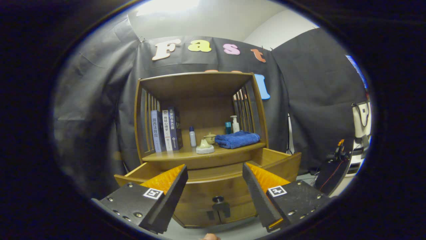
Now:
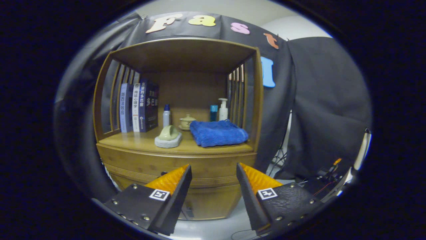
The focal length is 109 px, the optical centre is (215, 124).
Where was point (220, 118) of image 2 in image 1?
[234, 131]
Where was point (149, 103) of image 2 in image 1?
[177, 127]
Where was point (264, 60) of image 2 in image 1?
[257, 77]
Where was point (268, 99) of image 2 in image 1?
[267, 108]
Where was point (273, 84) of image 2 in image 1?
[269, 96]
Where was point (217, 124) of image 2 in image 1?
[235, 134]
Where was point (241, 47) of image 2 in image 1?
[241, 76]
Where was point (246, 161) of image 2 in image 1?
[264, 153]
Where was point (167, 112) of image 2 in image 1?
[192, 133]
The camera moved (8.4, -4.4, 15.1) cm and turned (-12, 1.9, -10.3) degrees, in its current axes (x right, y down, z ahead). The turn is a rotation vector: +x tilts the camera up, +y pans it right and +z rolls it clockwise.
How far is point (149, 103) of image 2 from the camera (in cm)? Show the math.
Same point in image 1: (177, 127)
Lens distortion: too large to triangulate
Depth by eye ≈ 44.7 cm
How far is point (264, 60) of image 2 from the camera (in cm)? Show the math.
Same point in image 1: (257, 77)
Lens distortion: too large to triangulate
Depth by eye ≈ 68.9 cm
